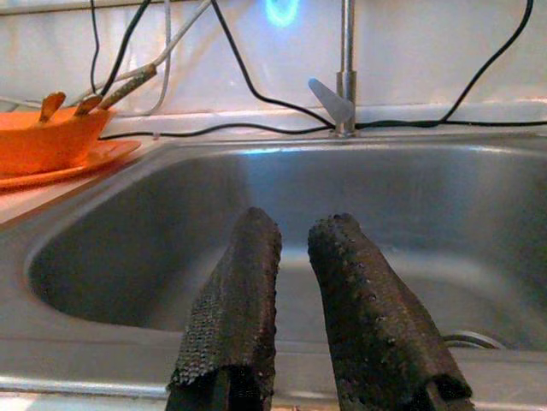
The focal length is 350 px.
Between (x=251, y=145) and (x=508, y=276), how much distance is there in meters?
0.349

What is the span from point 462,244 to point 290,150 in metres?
0.253

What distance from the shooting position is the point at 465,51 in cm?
47.3

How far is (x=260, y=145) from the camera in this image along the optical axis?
46.5 centimetres

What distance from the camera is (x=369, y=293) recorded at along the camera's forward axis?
0.221 feet

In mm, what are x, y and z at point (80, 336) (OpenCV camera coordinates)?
(-75, 52, 132)

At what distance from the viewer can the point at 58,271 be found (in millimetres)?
235

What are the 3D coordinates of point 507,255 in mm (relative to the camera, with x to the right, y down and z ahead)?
(273, 62, 396)

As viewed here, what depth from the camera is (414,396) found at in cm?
5.4

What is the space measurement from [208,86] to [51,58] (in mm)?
255

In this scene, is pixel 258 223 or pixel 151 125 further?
pixel 151 125

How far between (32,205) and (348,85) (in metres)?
0.381

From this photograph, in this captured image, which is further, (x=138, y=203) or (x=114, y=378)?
(x=138, y=203)

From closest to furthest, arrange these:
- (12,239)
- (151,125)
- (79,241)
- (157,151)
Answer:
(12,239), (79,241), (157,151), (151,125)

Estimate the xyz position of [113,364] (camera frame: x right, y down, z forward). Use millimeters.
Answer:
(-55, 55, 117)

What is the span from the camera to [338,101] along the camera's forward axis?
1.439 ft

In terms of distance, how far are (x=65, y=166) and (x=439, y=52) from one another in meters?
0.508

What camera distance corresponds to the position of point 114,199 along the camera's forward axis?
32.4cm

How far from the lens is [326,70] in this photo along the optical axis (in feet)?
1.659

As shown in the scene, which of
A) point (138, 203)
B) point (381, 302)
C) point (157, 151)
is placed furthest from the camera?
point (157, 151)

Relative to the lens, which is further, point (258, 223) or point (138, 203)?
point (138, 203)

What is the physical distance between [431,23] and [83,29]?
19.94 inches

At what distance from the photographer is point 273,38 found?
49.6 cm
